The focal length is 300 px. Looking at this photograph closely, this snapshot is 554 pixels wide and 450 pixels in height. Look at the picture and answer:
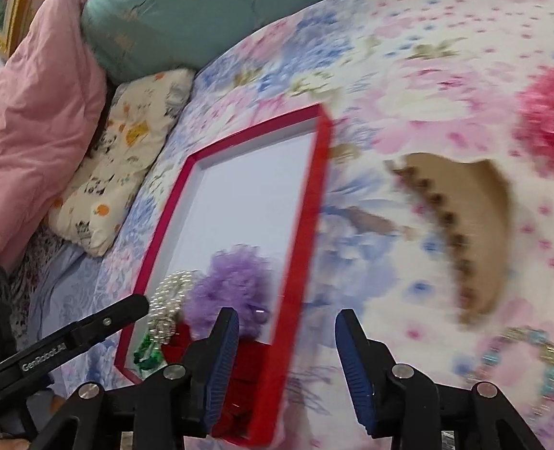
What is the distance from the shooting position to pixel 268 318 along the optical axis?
0.712 feet

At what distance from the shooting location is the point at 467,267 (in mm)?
135

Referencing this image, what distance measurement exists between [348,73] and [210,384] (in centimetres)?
33.8

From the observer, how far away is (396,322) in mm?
162

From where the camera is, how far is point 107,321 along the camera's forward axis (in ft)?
0.564

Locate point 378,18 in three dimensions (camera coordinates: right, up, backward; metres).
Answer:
(0.135, 0.281, -0.313)

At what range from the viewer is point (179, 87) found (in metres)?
0.576

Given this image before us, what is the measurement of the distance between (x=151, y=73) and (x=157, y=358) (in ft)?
2.174

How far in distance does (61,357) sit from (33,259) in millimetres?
607

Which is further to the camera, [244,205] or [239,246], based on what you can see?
[244,205]

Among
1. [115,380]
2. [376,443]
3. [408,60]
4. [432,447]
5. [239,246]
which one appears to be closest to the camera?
[432,447]

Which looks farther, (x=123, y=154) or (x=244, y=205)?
(x=123, y=154)

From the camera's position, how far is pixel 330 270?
0.209 m

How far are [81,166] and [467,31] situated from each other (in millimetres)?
756

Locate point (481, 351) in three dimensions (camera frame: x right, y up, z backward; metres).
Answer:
(0.114, -0.069, -0.125)

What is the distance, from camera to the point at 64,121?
499mm

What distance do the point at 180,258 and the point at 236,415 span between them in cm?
20.9

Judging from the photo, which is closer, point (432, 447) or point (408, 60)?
point (432, 447)

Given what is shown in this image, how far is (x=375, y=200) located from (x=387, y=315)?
8.7cm

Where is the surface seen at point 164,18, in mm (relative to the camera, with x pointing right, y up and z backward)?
(-227, 418, -461)

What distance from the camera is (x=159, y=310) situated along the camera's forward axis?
0.859ft

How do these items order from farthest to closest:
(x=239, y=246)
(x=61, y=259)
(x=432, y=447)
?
1. (x=61, y=259)
2. (x=239, y=246)
3. (x=432, y=447)

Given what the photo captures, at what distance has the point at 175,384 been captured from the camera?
0.231 feet
